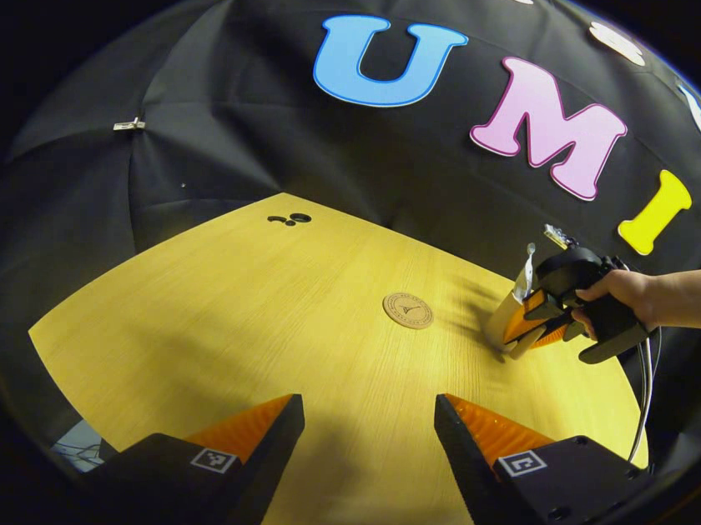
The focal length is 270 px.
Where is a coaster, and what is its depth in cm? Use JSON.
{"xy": [408, 310], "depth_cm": 42.5}
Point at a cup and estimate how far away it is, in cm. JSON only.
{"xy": [497, 322], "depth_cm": 41.6}
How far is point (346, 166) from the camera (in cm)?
60.9
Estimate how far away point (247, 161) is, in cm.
59.5
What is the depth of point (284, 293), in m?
0.364
